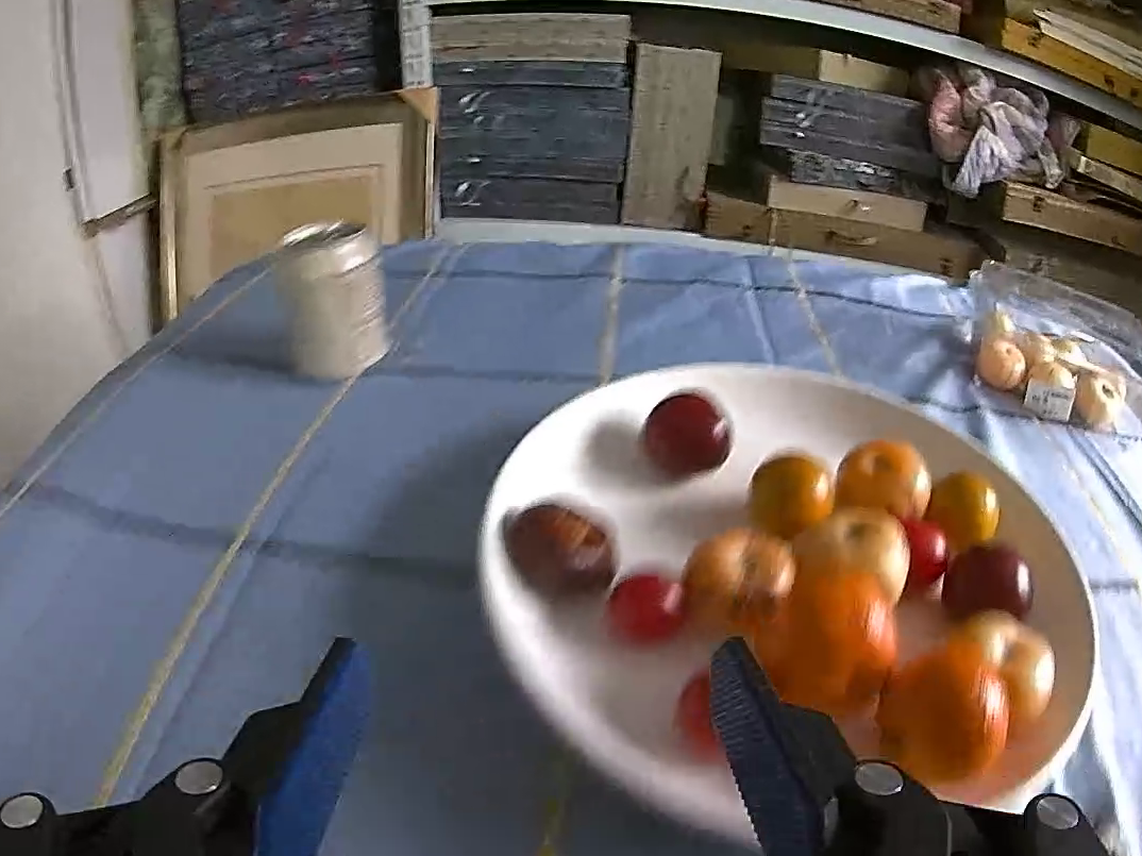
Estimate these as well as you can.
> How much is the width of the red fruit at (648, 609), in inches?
1.0 in
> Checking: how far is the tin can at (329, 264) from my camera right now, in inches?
13.8 in
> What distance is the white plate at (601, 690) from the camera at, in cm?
20.9 cm
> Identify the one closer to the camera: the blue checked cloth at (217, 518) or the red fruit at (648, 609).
The red fruit
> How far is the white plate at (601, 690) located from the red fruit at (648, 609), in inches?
1.2 in
